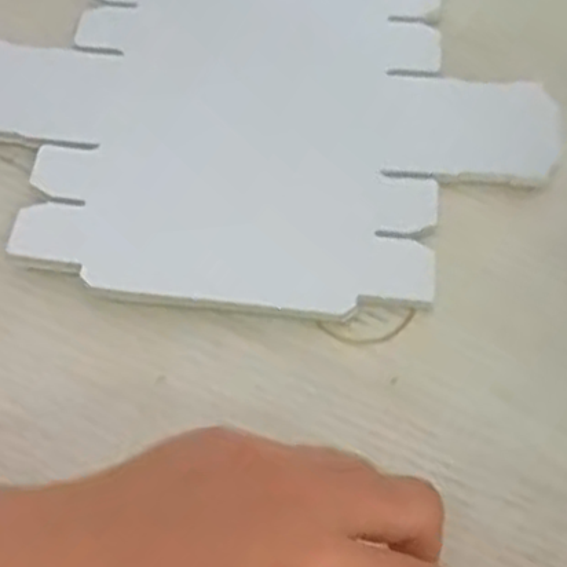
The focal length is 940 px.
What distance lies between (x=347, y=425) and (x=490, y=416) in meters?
0.051

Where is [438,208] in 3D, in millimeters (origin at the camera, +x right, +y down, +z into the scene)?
(60, -29, 367)

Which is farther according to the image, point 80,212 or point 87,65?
point 87,65

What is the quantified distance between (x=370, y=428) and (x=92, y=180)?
0.146m

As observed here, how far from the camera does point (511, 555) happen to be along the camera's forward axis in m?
0.296

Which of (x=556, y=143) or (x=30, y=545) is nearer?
(x=30, y=545)

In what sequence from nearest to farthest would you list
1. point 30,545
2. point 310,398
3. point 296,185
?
1. point 30,545
2. point 310,398
3. point 296,185

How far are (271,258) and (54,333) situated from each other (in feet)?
0.278

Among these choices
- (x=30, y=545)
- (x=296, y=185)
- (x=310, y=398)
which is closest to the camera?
(x=30, y=545)

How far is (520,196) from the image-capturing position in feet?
1.219

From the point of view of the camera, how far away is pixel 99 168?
1.220 feet

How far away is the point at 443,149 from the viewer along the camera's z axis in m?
0.379

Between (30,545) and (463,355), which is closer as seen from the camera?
(30,545)

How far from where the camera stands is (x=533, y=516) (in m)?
0.306

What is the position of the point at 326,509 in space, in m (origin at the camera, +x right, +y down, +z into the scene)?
(0.011, 0.056, 0.231)

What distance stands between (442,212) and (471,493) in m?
0.112

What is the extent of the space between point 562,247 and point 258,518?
189 mm

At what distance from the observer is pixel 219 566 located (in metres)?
0.219

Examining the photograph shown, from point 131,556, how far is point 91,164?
195 mm

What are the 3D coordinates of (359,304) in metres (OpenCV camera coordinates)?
(0.028, 0.008, 0.345)

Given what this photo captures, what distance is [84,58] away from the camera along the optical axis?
408 mm

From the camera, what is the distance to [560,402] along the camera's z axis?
1.080ft

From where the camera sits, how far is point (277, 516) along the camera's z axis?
0.740 feet
